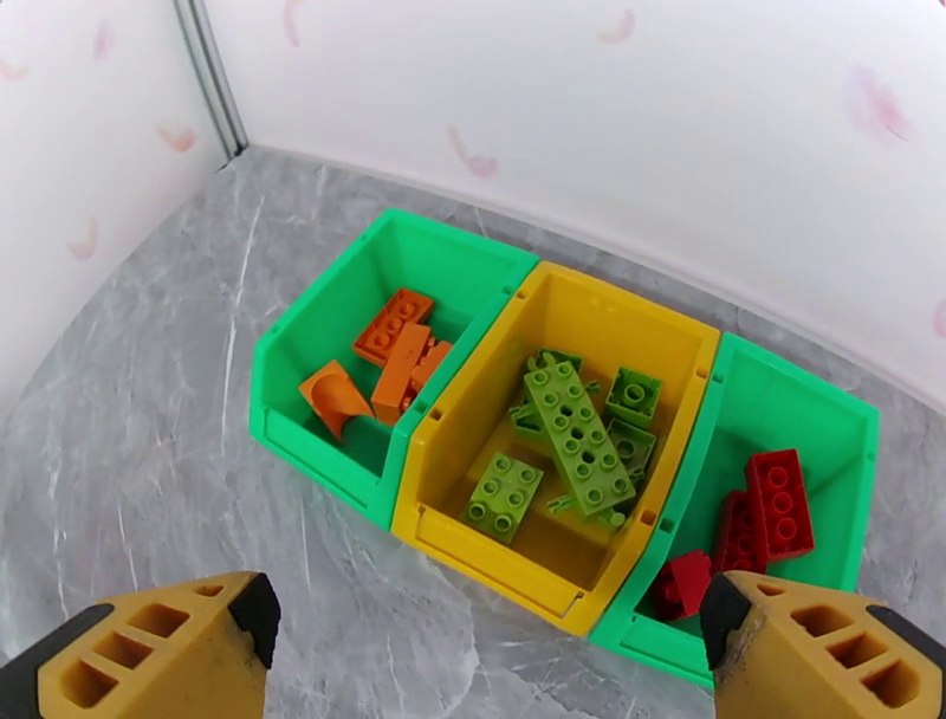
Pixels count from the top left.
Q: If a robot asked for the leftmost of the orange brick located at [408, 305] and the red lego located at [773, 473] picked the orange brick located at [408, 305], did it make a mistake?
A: no
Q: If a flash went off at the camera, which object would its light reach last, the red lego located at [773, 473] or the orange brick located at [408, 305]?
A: the orange brick
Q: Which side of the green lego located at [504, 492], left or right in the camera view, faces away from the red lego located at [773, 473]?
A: left
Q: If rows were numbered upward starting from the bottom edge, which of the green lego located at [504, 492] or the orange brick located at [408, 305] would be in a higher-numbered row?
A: the orange brick
